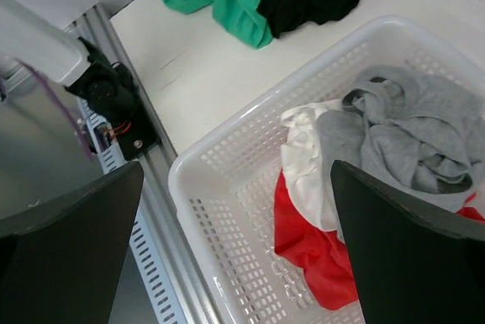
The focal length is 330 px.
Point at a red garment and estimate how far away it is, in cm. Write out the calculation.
Location: (313, 250)
Edges: (274, 205), (355, 300)
Size in pixels = √((355 - 274)² + (300 - 205)²) = 125 px
Real size ≈ 14.4 cm
Depth = focal length · real size / size in pixels = 330 · 14.4 / 125 = 38.0 cm
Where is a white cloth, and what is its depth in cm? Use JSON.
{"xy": [311, 198], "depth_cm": 33.6}
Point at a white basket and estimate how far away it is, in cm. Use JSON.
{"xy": [222, 181], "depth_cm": 45.7}
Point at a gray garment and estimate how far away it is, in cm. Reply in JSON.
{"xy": [410, 126], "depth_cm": 28.7}
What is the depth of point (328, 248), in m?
0.354
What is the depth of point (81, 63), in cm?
44.3
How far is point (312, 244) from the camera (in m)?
0.375
